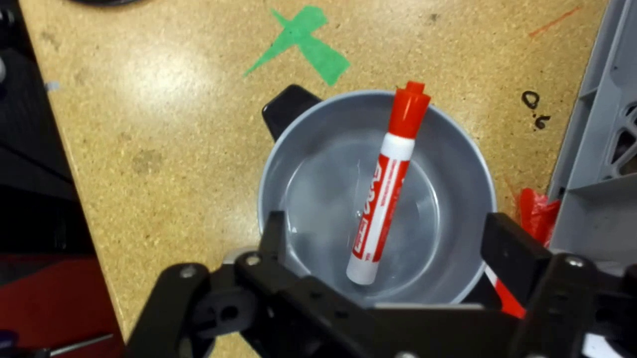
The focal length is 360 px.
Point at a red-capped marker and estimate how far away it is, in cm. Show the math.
Position in the image: (388, 183)
Edges: (355, 283), (416, 82)
Size in pixels = sqrt((416 - 355)**2 + (283 - 82)**2) = 210 px
True size ~ 11.9 cm
Distance = focal length * true size / size in pixels = 360 * 11.9 / 210 = 20.4 cm
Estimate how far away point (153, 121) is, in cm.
25.1
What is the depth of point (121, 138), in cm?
24.8
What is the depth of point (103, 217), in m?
0.237
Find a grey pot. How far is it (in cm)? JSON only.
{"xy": [465, 199], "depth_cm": 22.2}
